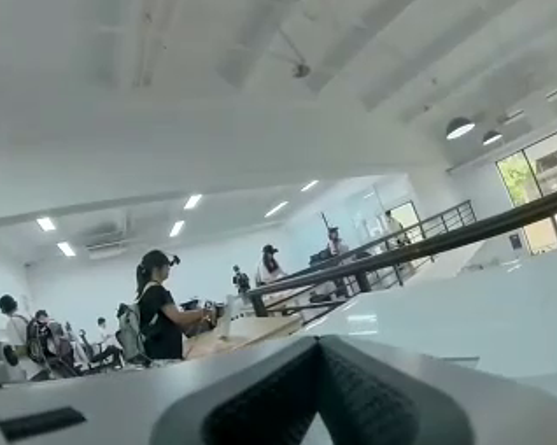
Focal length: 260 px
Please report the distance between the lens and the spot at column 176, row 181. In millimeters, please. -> 2617 millimeters
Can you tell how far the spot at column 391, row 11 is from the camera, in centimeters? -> 255.8 centimeters
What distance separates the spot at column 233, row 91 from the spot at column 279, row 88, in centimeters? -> 71.7 centimeters
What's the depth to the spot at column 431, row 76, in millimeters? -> 3775 millimeters
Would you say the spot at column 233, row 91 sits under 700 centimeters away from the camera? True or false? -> True
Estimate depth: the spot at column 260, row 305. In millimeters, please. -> 2494 millimeters
